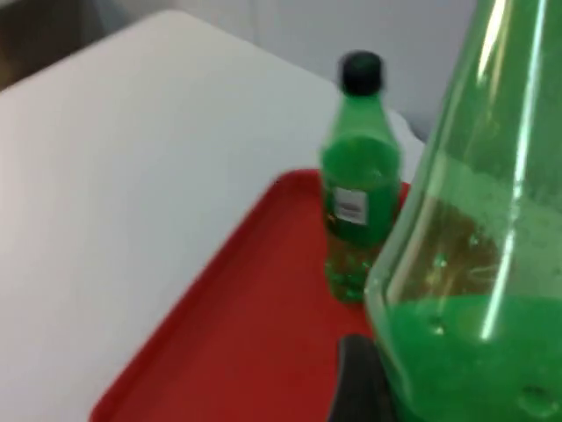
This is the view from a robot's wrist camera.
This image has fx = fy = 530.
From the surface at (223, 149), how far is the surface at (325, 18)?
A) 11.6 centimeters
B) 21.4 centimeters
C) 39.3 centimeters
B) 21.4 centimeters
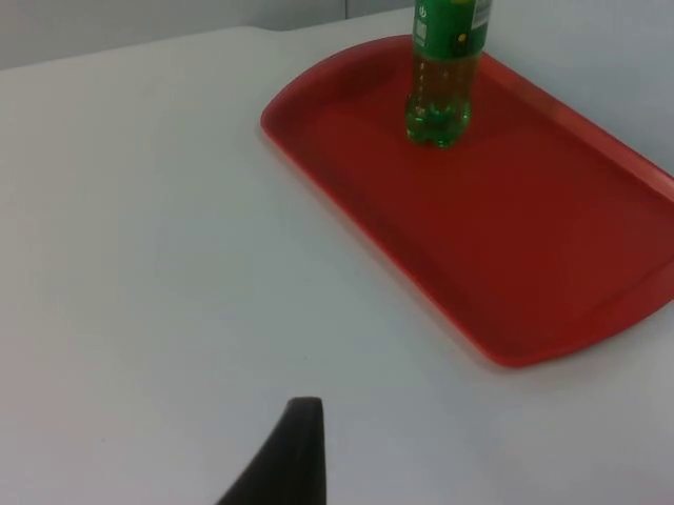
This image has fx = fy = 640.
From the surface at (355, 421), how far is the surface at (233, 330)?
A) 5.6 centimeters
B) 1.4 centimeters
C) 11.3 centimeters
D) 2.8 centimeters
C) 11.3 centimeters
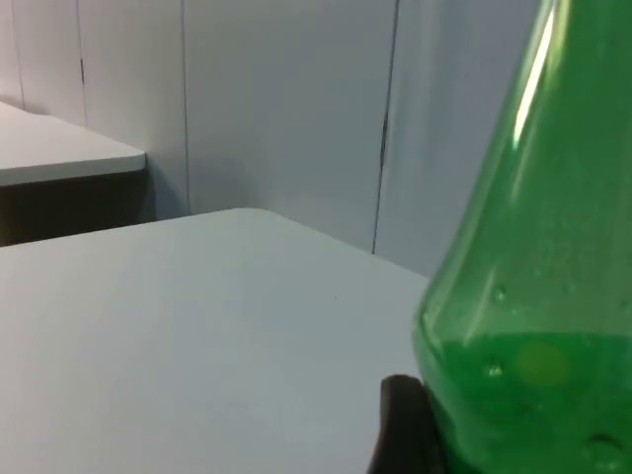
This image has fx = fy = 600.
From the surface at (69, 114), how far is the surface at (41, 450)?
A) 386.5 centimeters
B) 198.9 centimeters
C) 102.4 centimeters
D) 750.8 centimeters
C) 102.4 centimeters
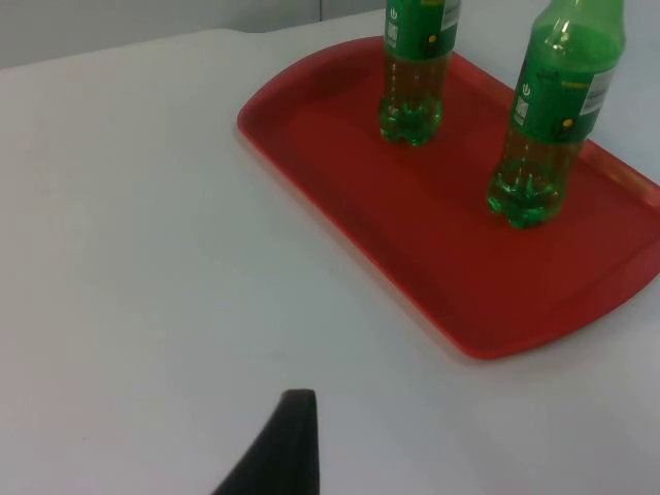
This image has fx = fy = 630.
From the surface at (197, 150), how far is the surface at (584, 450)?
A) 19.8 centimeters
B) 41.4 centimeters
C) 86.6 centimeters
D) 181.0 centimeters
B) 41.4 centimeters
